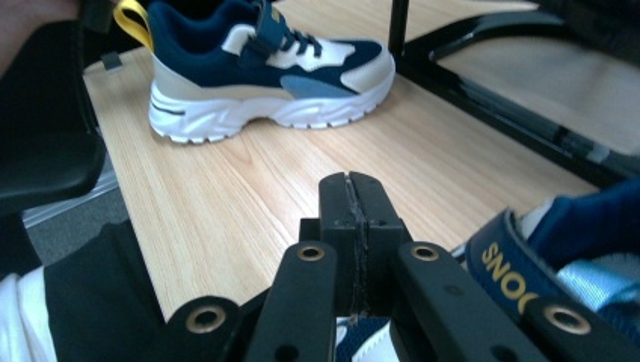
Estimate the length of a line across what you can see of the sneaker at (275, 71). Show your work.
Real span: about 20.1 cm
Endpoints: (154, 71), (394, 71)
Apparent span = 394 - 154 = 240 px
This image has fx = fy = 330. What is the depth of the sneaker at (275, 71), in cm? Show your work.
Depth = focal length * real span / apparent span = 330 * 20.1 / 240 = 27.6 cm
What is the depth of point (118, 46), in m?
0.44
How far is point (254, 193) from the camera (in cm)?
25.0
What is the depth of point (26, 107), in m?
0.36
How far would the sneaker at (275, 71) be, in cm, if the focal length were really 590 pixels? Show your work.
Depth = focal length * real span / apparent span = 590 * 20.1 / 240 = 49.4 cm
